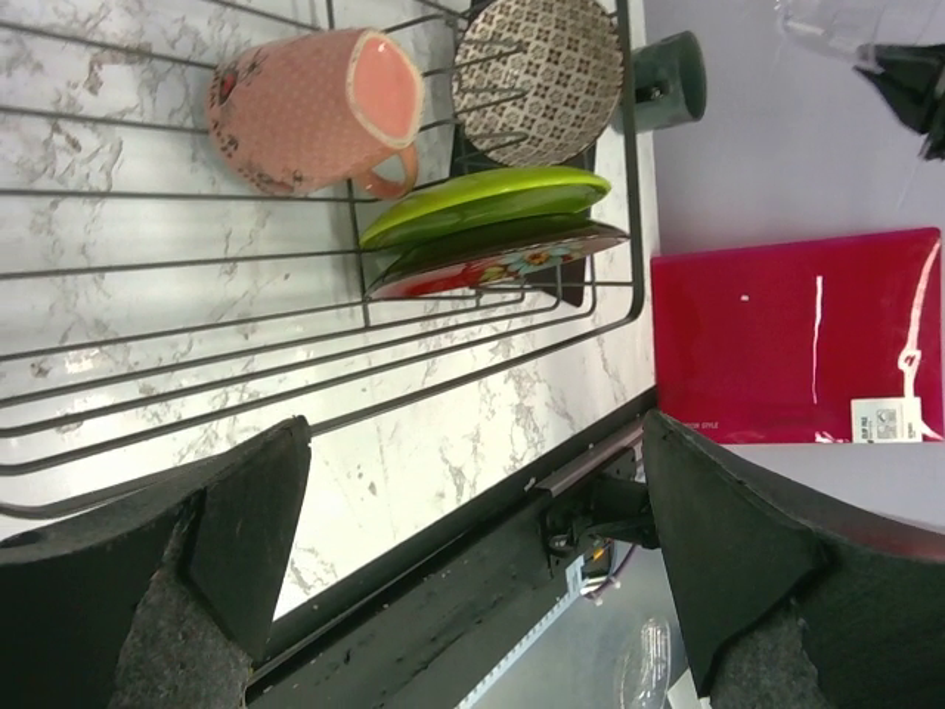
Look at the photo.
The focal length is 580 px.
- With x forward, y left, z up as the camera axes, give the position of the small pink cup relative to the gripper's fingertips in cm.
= (8.1, 6.6, 11.7)
